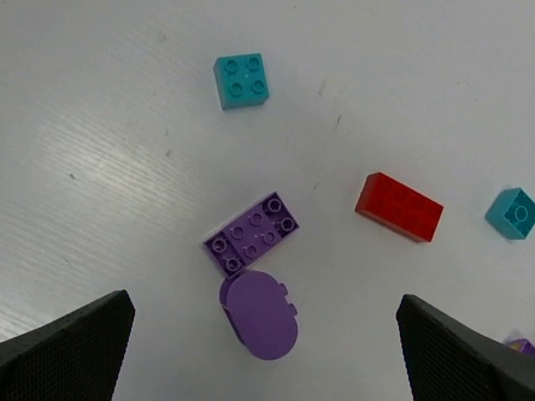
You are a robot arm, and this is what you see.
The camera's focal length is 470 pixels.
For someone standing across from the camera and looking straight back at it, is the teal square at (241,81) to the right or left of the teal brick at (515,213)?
right
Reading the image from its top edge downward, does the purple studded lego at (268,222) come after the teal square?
yes
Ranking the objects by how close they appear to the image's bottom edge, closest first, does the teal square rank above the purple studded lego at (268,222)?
no
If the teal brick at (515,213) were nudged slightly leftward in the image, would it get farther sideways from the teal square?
no
